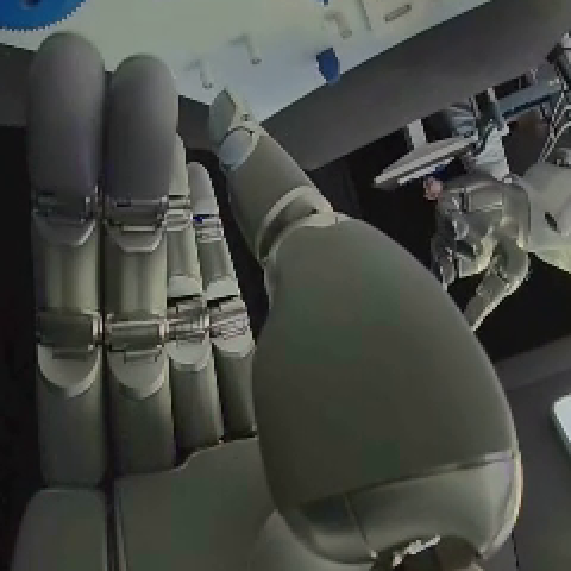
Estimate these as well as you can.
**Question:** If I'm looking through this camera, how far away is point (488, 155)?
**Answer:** 55.8 in.

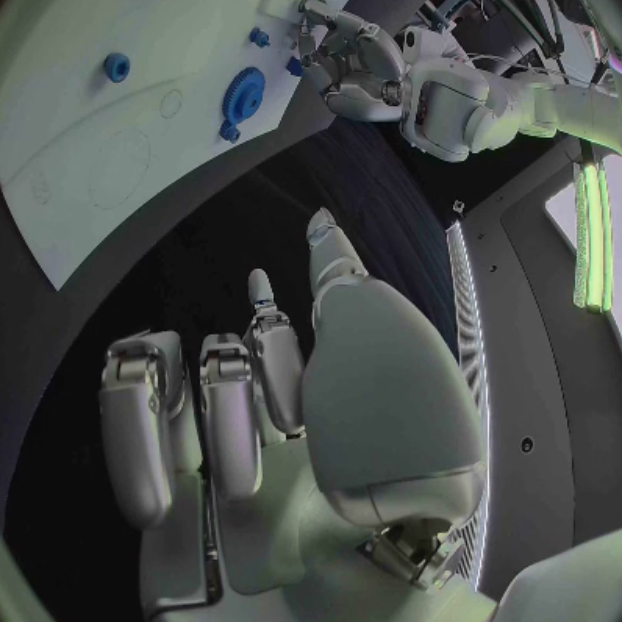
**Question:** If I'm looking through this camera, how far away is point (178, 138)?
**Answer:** 6.4 in.

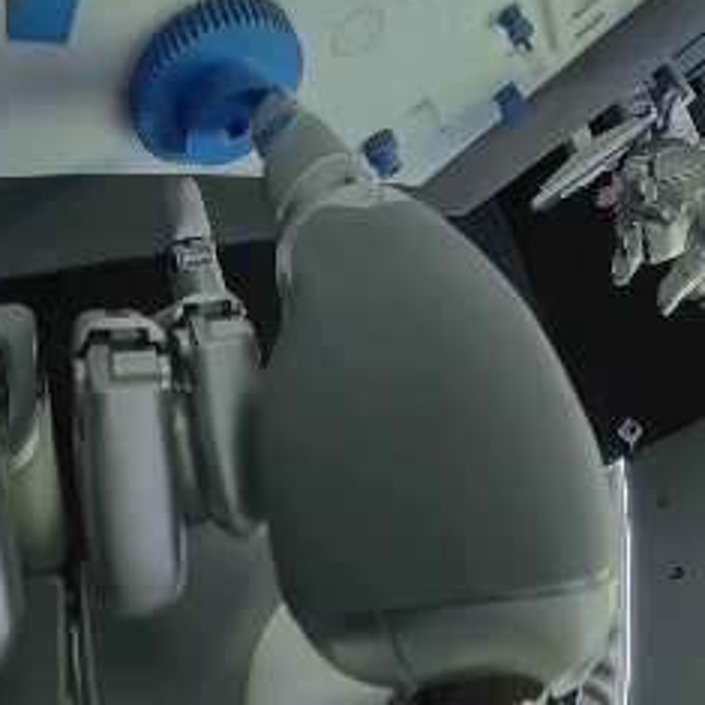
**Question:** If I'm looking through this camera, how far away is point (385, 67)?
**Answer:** 6.7 in.

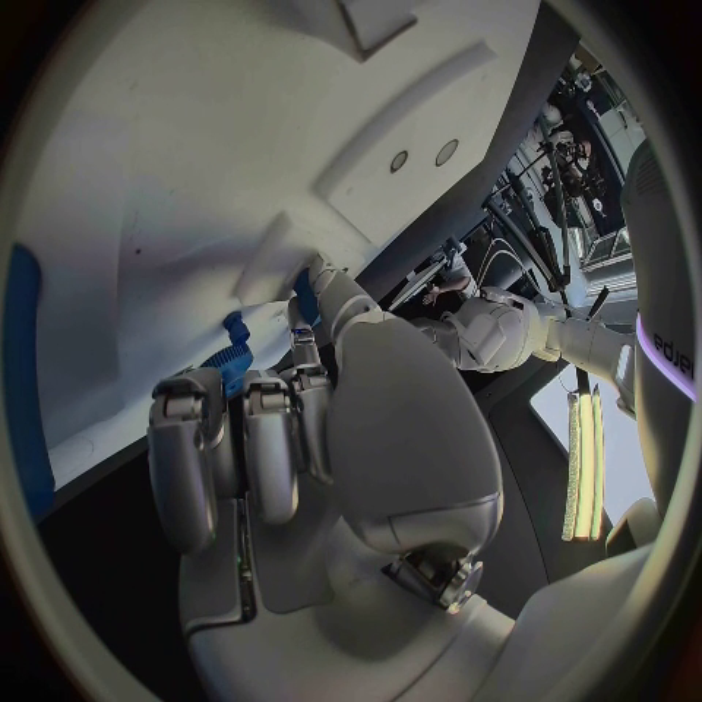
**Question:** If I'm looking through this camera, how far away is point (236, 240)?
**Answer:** 2.9 in.

